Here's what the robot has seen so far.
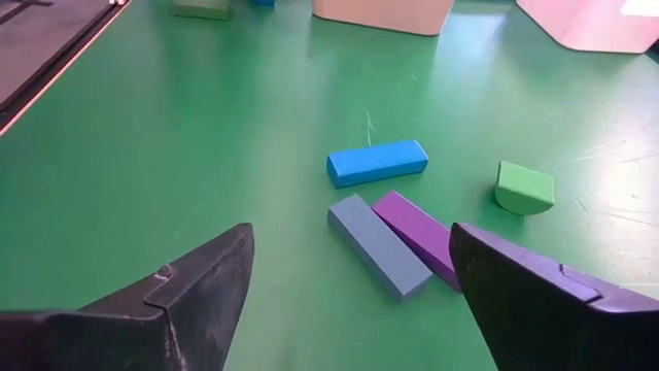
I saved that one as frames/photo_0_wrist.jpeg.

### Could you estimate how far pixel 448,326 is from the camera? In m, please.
~0.189 meters

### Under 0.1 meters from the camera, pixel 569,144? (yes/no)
No

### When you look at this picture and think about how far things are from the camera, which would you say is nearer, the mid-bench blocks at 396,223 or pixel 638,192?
The mid-bench blocks at 396,223

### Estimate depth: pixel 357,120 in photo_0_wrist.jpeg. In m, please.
~0.311 meters

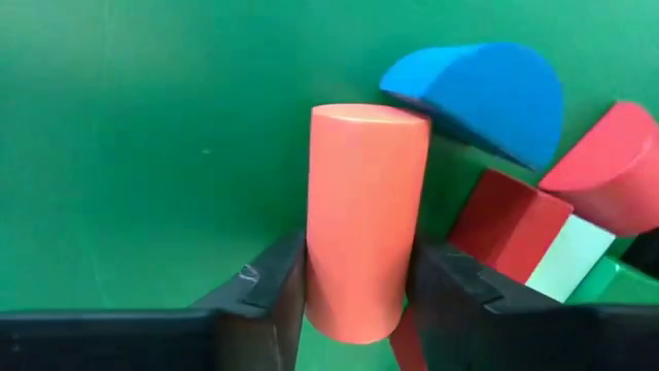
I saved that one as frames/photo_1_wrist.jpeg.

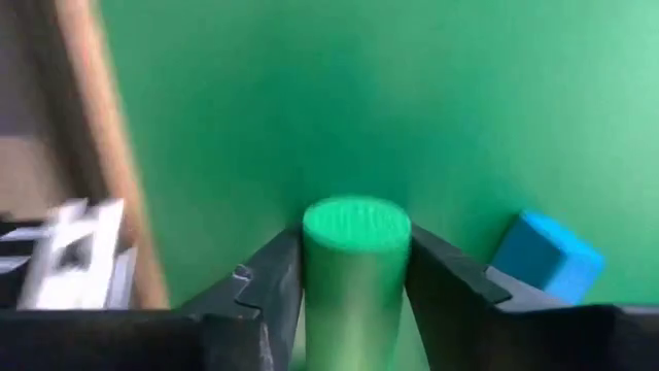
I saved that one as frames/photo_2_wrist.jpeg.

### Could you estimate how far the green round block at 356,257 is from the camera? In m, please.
~0.082 meters

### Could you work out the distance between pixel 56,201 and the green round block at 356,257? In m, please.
~0.100 meters

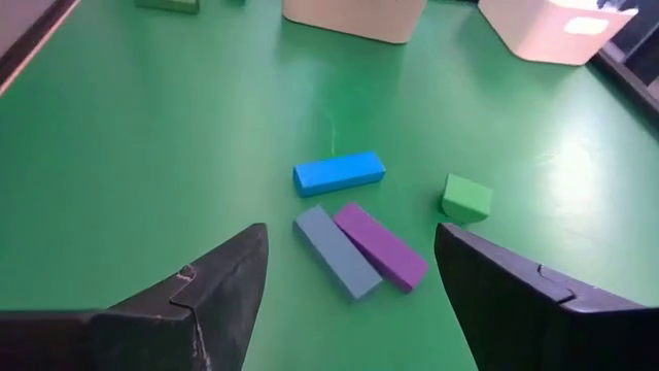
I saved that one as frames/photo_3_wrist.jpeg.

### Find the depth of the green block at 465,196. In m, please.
~0.275 meters

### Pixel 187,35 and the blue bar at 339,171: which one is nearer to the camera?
The blue bar at 339,171

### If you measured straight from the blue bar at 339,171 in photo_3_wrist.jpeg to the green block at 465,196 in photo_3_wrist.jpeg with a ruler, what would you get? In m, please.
~0.106 meters

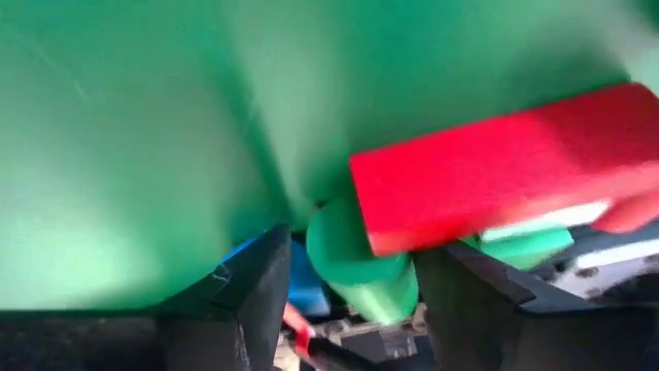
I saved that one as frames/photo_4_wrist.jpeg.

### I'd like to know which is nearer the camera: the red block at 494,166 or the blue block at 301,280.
The red block

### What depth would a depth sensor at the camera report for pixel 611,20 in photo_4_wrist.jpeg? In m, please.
~0.073 meters

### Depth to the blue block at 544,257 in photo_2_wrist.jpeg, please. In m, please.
~0.096 meters

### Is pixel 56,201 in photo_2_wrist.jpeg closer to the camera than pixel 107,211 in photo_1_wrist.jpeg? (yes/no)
No

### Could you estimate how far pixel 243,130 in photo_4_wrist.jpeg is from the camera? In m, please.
~0.083 meters

